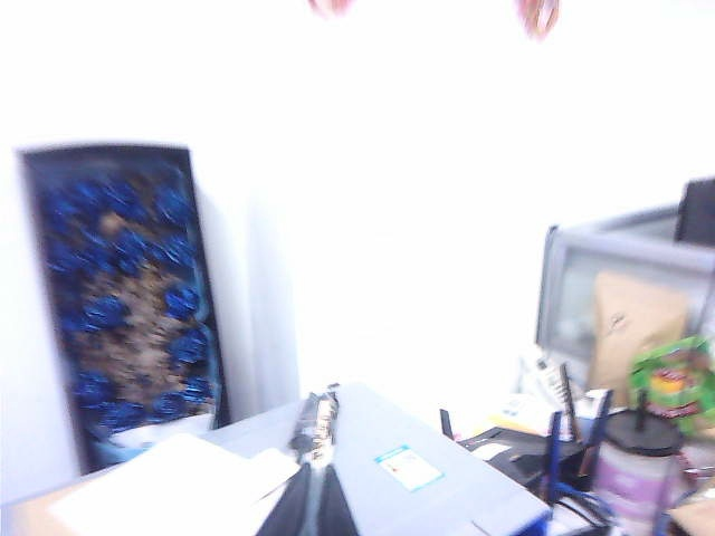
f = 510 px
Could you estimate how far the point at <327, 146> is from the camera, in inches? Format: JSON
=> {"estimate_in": 29.4}
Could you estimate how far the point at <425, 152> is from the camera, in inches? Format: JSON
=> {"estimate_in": 33.6}
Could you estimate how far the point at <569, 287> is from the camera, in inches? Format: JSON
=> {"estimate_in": 49.8}
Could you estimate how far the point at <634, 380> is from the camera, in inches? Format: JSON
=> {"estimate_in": 38.1}
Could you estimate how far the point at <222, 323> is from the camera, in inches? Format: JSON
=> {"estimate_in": 36.1}
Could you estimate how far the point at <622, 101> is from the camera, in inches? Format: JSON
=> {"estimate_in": 50.5}
